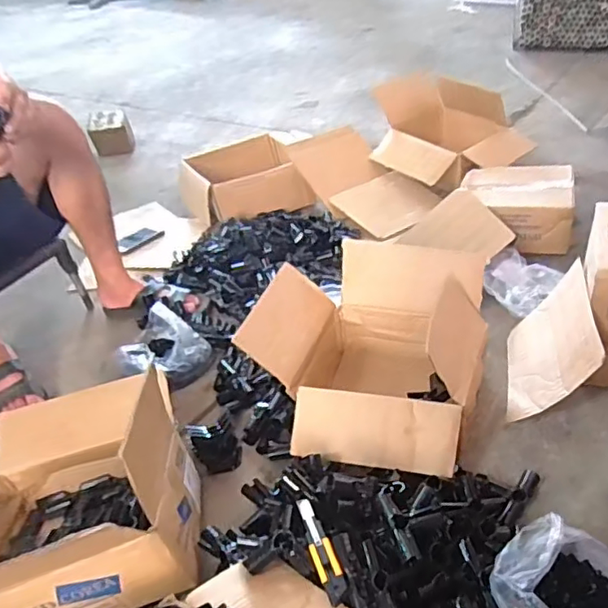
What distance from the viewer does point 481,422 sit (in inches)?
42.46

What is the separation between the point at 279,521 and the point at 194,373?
0.582 meters

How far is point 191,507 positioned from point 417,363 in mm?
566

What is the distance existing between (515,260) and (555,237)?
209mm

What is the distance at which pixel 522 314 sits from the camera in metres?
1.343

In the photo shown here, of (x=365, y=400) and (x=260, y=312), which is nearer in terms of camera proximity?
(x=365, y=400)

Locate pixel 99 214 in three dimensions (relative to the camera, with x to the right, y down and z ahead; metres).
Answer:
(-0.448, -0.182, 1.568)

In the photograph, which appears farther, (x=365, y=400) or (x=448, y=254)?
(x=448, y=254)

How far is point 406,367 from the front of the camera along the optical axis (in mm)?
1261

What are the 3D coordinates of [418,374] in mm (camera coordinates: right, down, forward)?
(262, 159, 1236)

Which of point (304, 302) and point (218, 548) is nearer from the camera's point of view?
point (218, 548)

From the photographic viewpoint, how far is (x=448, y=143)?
2.387m

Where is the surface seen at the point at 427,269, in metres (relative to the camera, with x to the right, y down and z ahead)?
(0.274, -0.071, 1.221)

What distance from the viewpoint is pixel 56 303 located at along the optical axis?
1879 mm

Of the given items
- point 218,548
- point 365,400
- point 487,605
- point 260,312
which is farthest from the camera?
point 260,312

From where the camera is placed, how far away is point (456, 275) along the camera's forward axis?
1.191 m

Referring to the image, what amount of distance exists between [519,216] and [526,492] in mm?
959

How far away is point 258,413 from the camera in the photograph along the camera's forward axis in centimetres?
120.5

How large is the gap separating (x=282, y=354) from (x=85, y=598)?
0.506 meters

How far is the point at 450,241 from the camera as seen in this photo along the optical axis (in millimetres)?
1576

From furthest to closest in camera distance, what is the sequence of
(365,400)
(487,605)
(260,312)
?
(260,312) > (365,400) > (487,605)

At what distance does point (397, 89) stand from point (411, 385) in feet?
5.027

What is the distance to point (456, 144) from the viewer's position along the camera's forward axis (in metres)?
2.364
